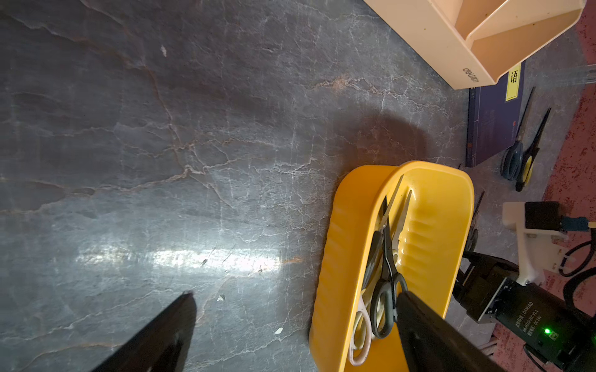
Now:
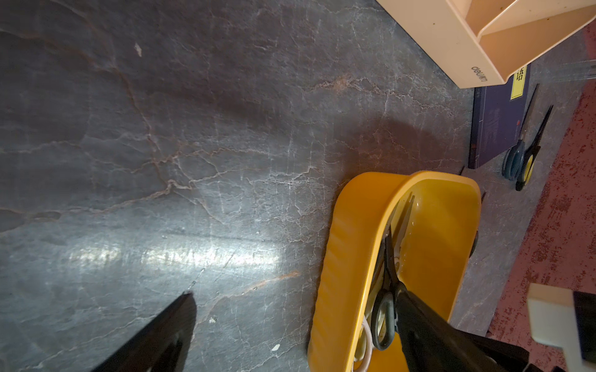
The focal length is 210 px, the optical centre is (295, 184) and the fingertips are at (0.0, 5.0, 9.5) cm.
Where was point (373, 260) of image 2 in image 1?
[367, 247]
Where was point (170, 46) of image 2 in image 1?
[190, 47]
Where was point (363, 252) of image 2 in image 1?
[359, 239]
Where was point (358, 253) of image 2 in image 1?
[354, 240]
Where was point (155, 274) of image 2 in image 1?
[171, 250]
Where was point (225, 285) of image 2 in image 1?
[233, 265]
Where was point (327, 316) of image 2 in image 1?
[328, 302]
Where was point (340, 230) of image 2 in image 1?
[340, 219]
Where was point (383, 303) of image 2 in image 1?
[382, 293]
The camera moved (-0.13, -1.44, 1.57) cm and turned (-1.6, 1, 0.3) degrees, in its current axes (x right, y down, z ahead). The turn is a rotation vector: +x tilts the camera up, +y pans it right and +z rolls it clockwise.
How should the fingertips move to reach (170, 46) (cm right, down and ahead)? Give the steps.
Match in image 1: (190, 47)
Lens distortion: small
Corrected for the turn = (190, 47) rotated by (1.6, -1, -0.3) degrees = (183, 38)
Shift in x = 183 - 170 = 13 px
Pixels from centre = 183 - 295 = -112 px
Depth = (focal length * move right - pixels from centre * move ahead) / shift = (210 * (-0.13) - (-112) * 1.57) / 13 = (-27.3 - (-175.84)) / 13 = 148.54 / 13 = 11.4 cm
Right of the camera ≈ -6.8 cm
Down from the camera ≈ -7.1 cm
Offset = (right, down, depth) - fingertips = (-6.8, -7.1, 11.4) - (0.0, 5.0, 9.5) = (-6.8, -12.1, 1.9) cm
Would closing now pinch that exact spot? no
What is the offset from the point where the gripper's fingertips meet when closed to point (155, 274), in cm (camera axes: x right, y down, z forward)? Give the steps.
Match in image 1: (171, 250)
Lens distortion: small
Corrected for the turn = (171, 250) rotated by (1.6, -1, -0.3) degrees = (167, 245)
Shift in y = 245 - 274 = -29 px
Pixels from centre = 245 - 184 = 61 px
Depth = (focal length * move down - pixels from centre * move ahead) / shift = (210 * (-1.44) - 61 * 1.57) / (-29) = (-302.4 - 95.77) / (-29) = -398.17 / (-29) = 13.7 cm
Right of the camera ≈ -9.2 cm
Down from the camera ≈ 5.5 cm
Offset = (right, down, depth) - fingertips = (-9.2, 5.5, 13.7) - (0.0, 5.0, 9.5) = (-9.2, 0.5, 4.2) cm
Would closing now pinch that exact spot? no
